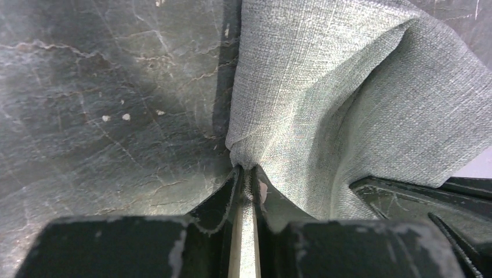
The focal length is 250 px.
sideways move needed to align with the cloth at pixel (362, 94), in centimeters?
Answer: 6.4 right
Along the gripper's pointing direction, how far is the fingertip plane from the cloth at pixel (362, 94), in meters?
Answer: 0.026
